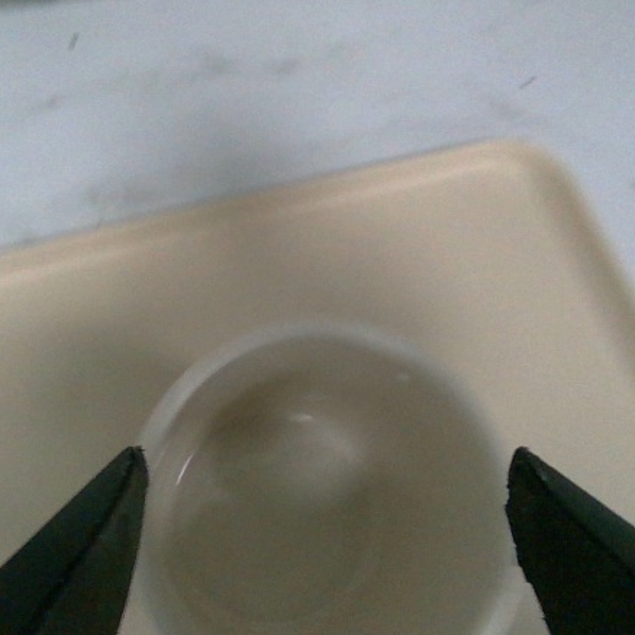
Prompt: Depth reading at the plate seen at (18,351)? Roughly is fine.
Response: About 231 millimeters

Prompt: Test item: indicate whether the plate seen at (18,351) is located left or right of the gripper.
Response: Left

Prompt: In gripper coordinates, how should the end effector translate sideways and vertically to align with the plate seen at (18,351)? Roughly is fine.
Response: Left: 106 millimeters; down: 53 millimeters

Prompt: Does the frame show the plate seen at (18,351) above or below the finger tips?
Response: Above

